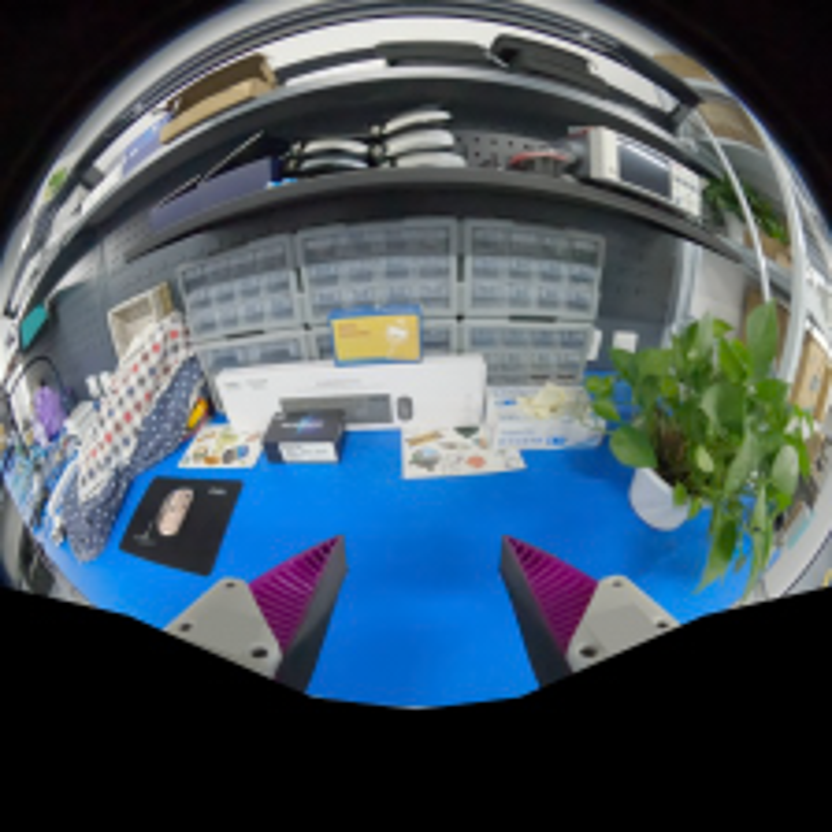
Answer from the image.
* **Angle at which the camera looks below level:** 35°
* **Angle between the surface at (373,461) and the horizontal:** 0°
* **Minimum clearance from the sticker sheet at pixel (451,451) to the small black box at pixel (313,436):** 10 centimetres
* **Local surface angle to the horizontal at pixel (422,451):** 1°
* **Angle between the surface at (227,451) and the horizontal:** 2°
